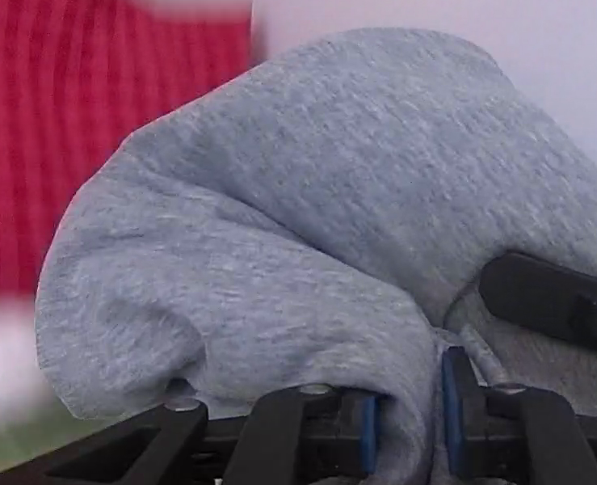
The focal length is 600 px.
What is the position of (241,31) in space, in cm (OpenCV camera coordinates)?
(-3.6, -11.8, 32.7)

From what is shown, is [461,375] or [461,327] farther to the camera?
[461,327]

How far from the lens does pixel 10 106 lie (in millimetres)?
267

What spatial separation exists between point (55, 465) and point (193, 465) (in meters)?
0.021

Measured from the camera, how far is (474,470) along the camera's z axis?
9.1cm

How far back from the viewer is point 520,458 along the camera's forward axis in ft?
0.275

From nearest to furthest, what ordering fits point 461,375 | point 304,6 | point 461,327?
1. point 461,375
2. point 461,327
3. point 304,6

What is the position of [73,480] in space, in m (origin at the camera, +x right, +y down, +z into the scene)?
(-0.034, 0.034, 0.078)

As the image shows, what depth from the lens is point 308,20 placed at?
30.5 cm

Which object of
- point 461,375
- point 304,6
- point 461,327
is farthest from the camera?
point 304,6

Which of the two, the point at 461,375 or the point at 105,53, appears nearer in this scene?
the point at 461,375

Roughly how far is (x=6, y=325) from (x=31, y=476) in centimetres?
18.1

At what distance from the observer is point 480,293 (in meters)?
0.148

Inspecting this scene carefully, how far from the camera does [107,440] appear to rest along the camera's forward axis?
0.086 meters

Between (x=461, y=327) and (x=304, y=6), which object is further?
(x=304, y=6)

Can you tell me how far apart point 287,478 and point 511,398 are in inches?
1.73

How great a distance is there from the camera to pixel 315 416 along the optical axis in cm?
9.8

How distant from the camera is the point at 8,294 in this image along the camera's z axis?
234mm

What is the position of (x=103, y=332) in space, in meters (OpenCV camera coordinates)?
(-0.048, 0.022, 0.140)

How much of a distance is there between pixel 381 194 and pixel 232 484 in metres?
0.093

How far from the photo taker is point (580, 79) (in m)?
0.228
